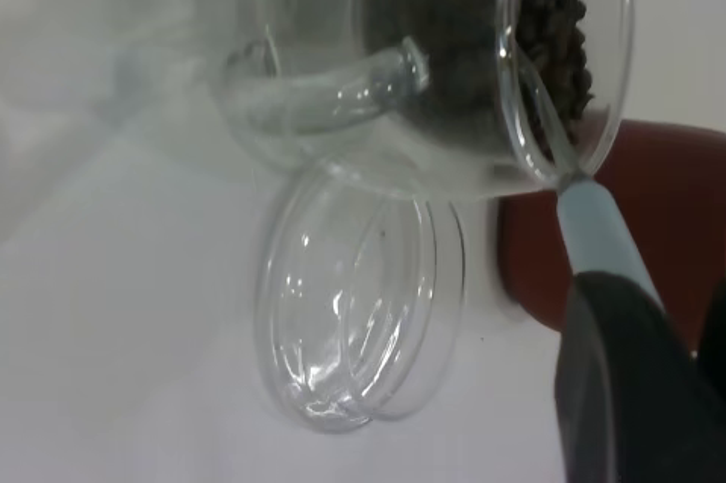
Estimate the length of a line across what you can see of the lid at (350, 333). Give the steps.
Physical size ≈ 7.7 cm
Endpoints: (322, 431), (391, 195)
Apparent size = √((391 − 322)² + (431 − 195)²) = 246 px
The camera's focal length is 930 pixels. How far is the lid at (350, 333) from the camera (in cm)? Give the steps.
Depth = focal length × physical size ÷ apparent size = 930 × 7.7 ÷ 246 = 29.1 cm
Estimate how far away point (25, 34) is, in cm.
19.1
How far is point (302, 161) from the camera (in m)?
0.266
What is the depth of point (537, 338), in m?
0.412
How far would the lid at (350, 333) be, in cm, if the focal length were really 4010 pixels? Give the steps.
Depth = focal length × physical size ÷ apparent size = 4010 × 7.7 ÷ 246 = 125.5 cm
